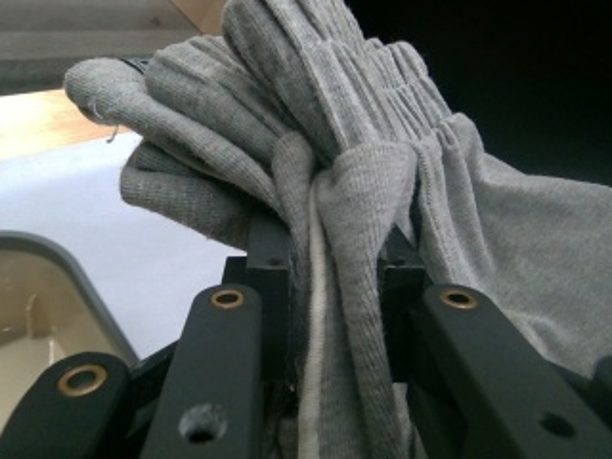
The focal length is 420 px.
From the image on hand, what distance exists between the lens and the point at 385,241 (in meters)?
0.093

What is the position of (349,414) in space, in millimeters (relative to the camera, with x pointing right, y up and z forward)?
(8, -37, 84)

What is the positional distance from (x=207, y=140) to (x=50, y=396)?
67 millimetres

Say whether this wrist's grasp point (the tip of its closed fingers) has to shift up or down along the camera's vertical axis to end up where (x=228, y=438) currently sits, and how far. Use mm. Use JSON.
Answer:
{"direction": "down", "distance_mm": 17}

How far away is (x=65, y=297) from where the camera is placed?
0.693ft

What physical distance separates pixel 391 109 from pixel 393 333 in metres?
0.065

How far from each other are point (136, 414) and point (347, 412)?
0.041m

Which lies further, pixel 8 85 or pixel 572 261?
pixel 8 85

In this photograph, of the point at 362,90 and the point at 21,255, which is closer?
the point at 362,90

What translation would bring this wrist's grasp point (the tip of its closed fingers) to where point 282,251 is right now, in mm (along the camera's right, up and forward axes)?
(-6, 3, -25)

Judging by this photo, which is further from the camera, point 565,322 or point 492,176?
point 492,176

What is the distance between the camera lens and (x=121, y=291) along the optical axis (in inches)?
11.69

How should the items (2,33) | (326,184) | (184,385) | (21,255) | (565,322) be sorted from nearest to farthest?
(184,385), (326,184), (565,322), (21,255), (2,33)

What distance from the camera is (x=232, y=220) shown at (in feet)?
0.391

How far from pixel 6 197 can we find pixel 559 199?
35.5 cm

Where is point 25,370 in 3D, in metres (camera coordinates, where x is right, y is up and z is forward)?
(-0.166, -0.083, 0.231)

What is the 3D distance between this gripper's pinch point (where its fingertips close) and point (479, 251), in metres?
0.057

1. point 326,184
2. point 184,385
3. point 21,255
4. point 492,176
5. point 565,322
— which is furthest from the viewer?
point 21,255

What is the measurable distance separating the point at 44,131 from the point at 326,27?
14.69 inches

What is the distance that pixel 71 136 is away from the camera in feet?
1.281

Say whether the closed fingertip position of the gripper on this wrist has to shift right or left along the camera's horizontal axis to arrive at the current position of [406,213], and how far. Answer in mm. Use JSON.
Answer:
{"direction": "right", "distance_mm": 25}

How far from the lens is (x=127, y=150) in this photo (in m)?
0.386

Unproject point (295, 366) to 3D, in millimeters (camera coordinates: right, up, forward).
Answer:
(-2, -30, 90)

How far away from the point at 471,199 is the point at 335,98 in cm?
6.4

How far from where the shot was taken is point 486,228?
154 millimetres

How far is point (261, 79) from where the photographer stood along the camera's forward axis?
10.8 centimetres

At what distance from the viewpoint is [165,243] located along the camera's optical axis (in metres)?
0.339
